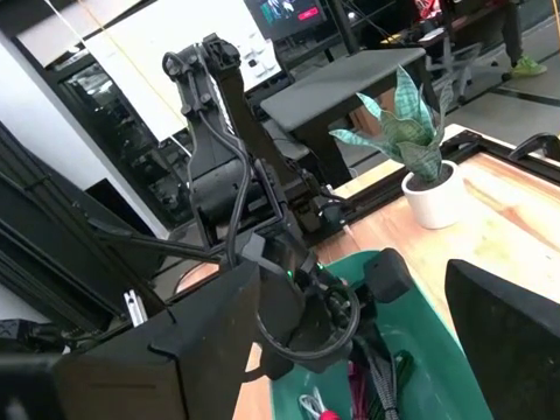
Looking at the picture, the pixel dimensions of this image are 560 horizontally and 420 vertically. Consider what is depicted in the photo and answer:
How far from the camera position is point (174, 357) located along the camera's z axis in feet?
0.193

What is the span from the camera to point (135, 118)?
10.088 ft

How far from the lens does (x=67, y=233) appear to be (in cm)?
70.0

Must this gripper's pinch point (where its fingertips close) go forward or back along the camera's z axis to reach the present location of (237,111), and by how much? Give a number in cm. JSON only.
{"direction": "forward", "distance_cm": 30.5}

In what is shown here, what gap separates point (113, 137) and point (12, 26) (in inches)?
41.48

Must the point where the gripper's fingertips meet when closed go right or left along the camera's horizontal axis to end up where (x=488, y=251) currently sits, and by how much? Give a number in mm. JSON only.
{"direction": "right", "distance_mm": 271}

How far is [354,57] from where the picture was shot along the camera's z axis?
1450mm

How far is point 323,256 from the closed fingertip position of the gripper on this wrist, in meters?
0.605

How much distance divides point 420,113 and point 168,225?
3.548m

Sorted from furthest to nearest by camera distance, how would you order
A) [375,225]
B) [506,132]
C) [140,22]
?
[140,22] > [506,132] > [375,225]

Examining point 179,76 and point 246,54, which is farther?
point 246,54

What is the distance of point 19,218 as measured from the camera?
2654mm

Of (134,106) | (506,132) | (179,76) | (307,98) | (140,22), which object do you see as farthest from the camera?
(134,106)

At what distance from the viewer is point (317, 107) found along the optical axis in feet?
3.566

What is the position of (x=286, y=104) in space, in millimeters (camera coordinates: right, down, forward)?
(26, -375, 1344)

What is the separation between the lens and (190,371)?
0.064m

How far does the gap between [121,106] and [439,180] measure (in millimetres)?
3500

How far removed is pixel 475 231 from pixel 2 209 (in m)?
2.909

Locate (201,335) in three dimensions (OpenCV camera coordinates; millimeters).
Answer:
(-13, 22, 67)

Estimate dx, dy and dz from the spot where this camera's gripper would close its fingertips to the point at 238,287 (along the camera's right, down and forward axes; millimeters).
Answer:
(-31, -1, -21)

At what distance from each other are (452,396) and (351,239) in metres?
0.362

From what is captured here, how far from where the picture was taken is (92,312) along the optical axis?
2.962 meters

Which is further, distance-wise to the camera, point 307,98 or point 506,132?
point 506,132

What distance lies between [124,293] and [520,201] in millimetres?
732

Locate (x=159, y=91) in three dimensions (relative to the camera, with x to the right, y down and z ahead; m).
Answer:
(-0.892, -0.885, 2.919)

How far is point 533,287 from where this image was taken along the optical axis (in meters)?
0.420
